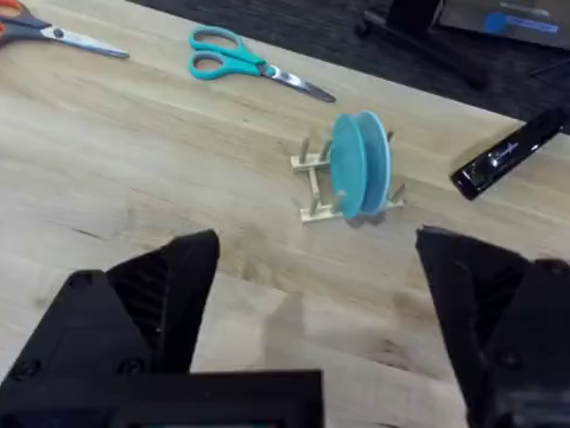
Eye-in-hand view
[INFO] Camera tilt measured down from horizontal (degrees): 72
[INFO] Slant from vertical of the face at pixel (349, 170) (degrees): 8
